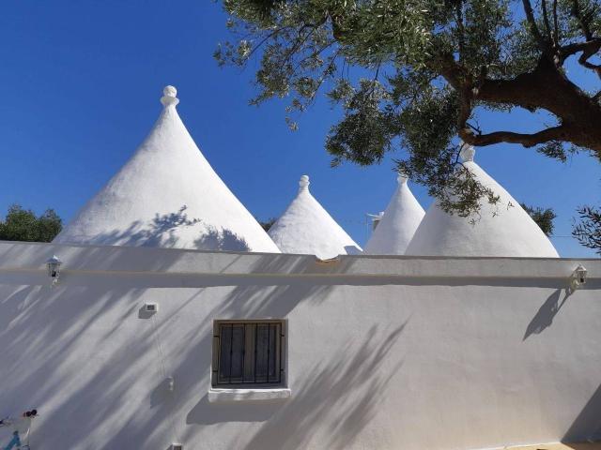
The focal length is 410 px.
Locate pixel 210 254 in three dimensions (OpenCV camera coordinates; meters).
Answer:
(-1.19, 0.39, 5.36)

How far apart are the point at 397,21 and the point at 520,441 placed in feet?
19.8

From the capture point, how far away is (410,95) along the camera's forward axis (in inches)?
280

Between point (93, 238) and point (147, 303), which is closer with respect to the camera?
point (147, 303)

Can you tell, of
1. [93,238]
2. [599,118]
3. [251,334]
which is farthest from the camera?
[93,238]

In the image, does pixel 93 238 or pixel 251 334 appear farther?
pixel 93 238

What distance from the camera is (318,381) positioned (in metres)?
5.43

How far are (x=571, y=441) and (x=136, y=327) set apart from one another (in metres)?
6.56

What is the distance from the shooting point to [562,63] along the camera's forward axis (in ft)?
18.7

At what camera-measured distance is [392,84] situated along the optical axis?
23.5 ft

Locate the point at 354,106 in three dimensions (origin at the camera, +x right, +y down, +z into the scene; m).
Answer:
(1.08, -2.38, 8.11)

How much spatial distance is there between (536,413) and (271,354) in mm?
4102

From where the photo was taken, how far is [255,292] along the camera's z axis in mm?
5441

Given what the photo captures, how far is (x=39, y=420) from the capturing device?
4.71m

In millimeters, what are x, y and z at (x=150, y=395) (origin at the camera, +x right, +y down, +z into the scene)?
(-1843, 2098, 4988)

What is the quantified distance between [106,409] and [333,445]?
9.57 ft

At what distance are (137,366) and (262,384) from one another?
1.60 m

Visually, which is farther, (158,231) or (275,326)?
(158,231)

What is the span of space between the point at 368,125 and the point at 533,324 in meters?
4.47

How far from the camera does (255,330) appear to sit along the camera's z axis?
5.52 metres

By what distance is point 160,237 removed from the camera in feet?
21.4

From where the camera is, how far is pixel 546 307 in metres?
6.32

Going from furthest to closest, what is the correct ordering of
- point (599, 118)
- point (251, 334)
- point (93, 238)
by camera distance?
point (93, 238) > point (251, 334) > point (599, 118)
